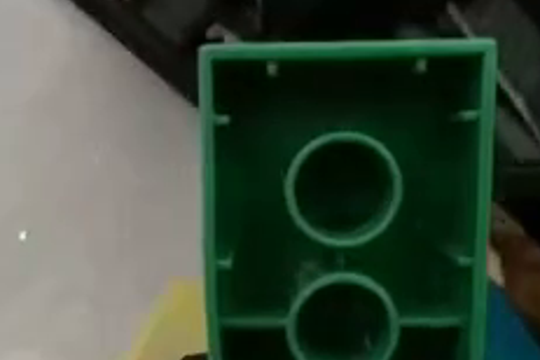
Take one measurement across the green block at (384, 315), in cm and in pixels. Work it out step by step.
Real size: about 3.2 cm
Edge pixels: (209, 315), (485, 315)
Apparent size = 485 - 209 = 276 px
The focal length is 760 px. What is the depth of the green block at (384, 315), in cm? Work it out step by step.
Distance = focal length * real size / apparent size = 760 * 3.2 / 276 = 8.8 cm
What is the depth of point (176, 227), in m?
0.384
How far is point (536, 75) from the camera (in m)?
0.822
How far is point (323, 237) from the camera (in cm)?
8.5
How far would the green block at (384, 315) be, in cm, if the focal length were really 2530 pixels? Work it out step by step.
Distance = focal length * real size / apparent size = 2530 * 3.2 / 276 = 29.3 cm
